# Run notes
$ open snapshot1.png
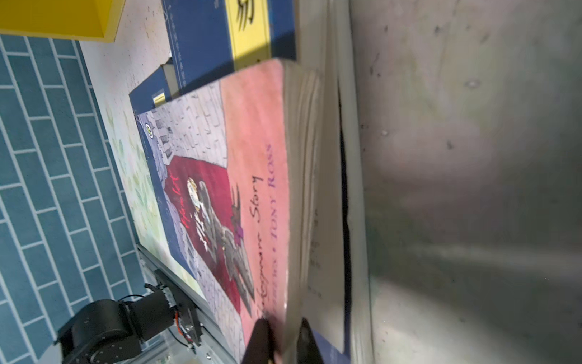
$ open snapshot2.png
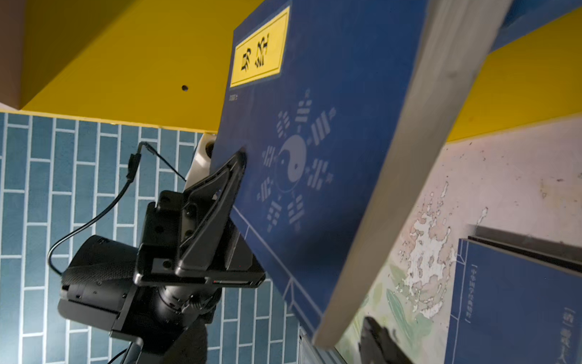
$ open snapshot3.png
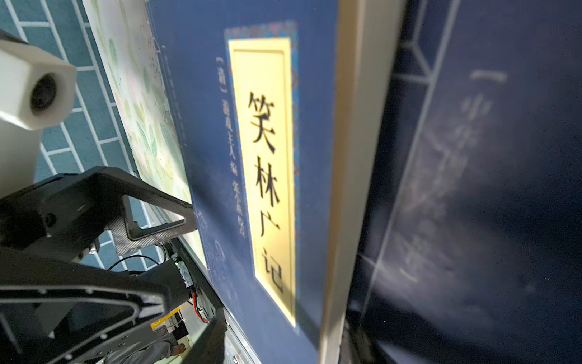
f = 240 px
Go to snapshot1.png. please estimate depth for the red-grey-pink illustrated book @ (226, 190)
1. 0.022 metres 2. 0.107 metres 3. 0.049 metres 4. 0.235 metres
2. 0.107 metres
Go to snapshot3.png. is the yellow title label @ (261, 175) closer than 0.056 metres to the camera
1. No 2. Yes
1. No
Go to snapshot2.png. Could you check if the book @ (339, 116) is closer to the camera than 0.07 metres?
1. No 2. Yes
1. No
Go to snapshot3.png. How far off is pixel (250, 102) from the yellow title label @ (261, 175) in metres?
0.021 metres
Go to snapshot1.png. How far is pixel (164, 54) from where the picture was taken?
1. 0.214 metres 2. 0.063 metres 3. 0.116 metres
1. 0.214 metres
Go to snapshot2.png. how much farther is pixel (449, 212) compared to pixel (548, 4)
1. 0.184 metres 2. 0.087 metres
1. 0.184 metres
